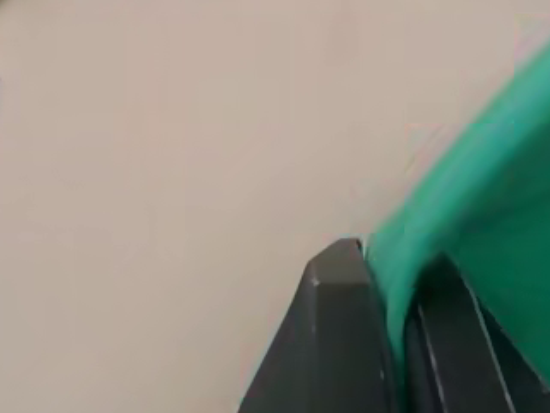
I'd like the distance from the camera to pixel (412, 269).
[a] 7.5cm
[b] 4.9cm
a

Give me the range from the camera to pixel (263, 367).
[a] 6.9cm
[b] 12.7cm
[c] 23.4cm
a

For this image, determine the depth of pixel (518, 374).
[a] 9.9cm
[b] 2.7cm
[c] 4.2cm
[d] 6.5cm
d

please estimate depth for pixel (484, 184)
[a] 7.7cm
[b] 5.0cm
a

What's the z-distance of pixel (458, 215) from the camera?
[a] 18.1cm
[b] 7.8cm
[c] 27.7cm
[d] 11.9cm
b

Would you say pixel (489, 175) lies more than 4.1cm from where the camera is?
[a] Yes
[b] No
a

